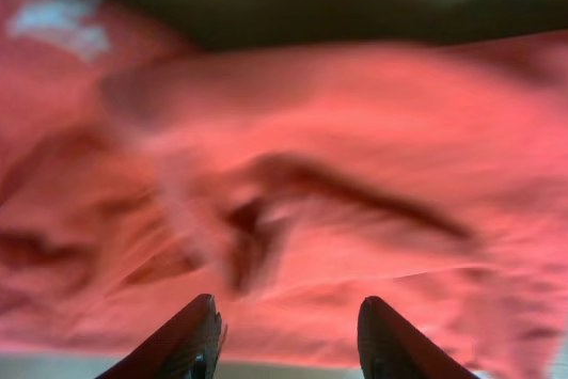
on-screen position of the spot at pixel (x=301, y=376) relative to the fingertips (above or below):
Below.
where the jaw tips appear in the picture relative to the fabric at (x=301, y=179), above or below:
Below.
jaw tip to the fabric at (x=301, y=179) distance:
3 inches.
